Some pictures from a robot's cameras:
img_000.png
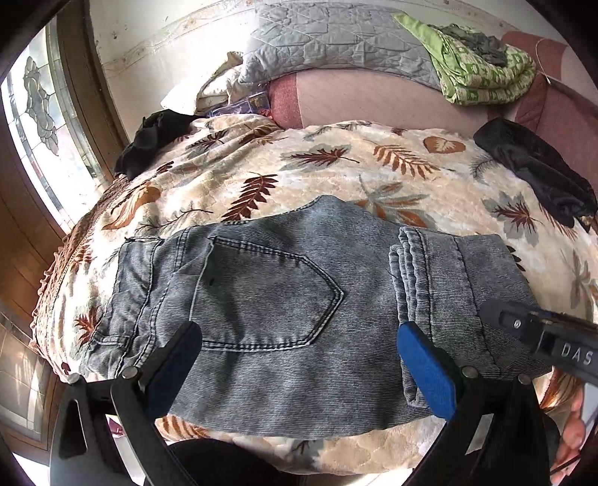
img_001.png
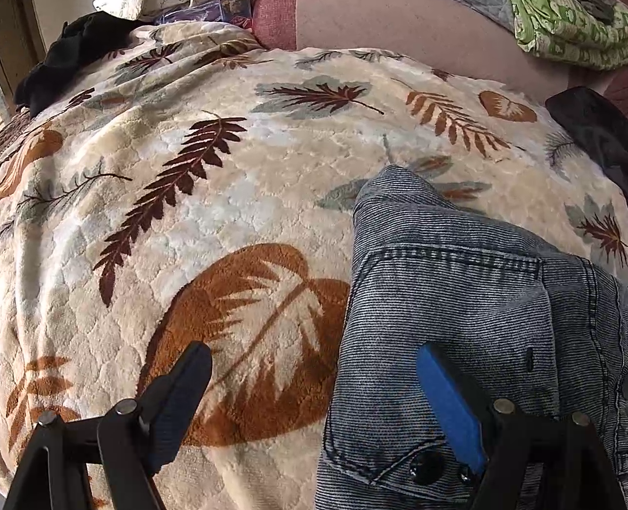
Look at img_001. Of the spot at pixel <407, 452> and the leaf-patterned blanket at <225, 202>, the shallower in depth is the spot at pixel <407, 452>.
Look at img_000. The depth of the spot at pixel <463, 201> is 29.0cm.
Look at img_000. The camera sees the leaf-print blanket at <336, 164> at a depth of 40.3cm.
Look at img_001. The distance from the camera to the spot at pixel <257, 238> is 20.1cm.
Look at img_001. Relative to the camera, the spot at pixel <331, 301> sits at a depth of 17.6cm.
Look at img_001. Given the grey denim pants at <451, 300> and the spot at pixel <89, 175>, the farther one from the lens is the spot at pixel <89, 175>.
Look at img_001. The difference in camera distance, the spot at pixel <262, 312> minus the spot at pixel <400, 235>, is 2.8cm.
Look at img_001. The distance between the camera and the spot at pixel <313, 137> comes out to 27.2cm.
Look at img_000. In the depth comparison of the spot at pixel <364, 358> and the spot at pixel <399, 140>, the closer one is the spot at pixel <364, 358>.
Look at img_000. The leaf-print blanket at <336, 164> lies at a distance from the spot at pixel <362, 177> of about 6.7cm.
